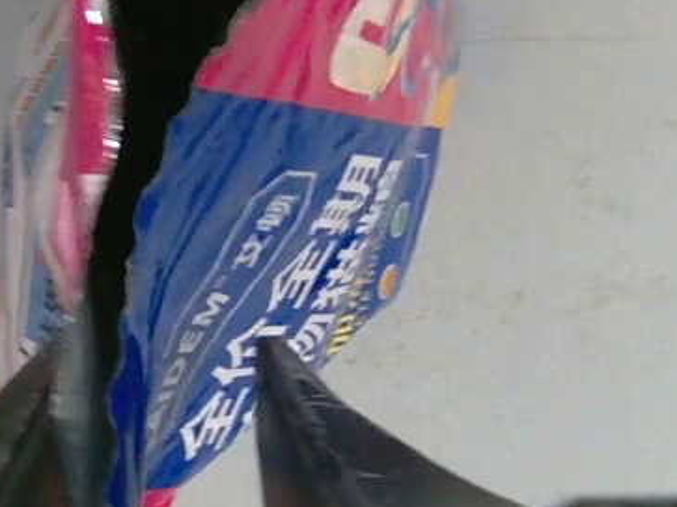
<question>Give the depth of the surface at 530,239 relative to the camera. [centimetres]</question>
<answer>39.1 cm</answer>
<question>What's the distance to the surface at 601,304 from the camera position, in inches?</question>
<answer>15.4 in</answer>
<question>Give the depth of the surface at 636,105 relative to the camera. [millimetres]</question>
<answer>379 mm</answer>
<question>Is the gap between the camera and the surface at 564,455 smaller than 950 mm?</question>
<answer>yes</answer>
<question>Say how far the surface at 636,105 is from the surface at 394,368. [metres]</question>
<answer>0.160 m</answer>
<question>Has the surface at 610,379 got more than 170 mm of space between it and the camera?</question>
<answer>yes</answer>
